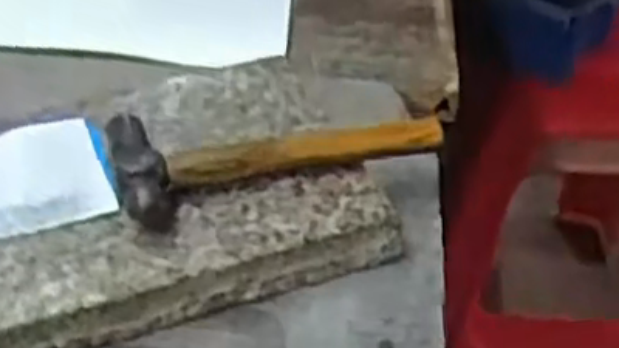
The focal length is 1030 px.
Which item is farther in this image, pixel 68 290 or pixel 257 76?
pixel 257 76

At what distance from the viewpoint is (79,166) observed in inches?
18.85

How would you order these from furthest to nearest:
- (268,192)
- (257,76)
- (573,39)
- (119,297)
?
(573,39) > (257,76) > (268,192) > (119,297)

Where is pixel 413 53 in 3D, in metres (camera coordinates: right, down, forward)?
(0.062, -0.072, 0.615)

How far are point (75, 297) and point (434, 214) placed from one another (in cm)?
18.0

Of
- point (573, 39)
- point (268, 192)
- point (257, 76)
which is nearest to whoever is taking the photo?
point (268, 192)

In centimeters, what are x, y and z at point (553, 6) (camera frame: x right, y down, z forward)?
(19.1, -13.1, 82.0)

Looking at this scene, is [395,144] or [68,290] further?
[395,144]

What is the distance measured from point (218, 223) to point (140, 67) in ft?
0.542

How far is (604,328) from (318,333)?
2.120 ft

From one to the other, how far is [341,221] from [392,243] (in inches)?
1.10

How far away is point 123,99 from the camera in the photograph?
1.679ft

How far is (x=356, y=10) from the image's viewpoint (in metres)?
0.673

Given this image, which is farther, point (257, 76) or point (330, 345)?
point (257, 76)

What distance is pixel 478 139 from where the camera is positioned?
2.791 ft

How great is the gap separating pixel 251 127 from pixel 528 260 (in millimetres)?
915

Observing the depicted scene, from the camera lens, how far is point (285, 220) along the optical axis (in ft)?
1.509

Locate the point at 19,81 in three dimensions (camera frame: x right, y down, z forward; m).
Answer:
(-0.162, -0.052, 0.565)

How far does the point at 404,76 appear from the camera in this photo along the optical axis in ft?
1.974

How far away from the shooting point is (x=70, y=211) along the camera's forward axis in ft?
1.501

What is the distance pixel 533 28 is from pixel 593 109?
0.105m

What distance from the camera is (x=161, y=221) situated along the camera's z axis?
44.1cm

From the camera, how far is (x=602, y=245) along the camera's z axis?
1374 mm
